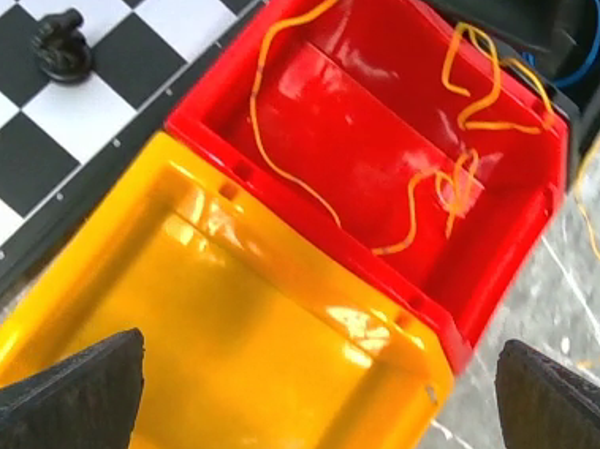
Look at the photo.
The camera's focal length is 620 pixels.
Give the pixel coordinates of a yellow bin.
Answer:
x=235, y=305
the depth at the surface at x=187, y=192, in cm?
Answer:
approx. 25.6 centimetres
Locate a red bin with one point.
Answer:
x=504, y=282
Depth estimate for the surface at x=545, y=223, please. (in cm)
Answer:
approx. 32.6 centimetres
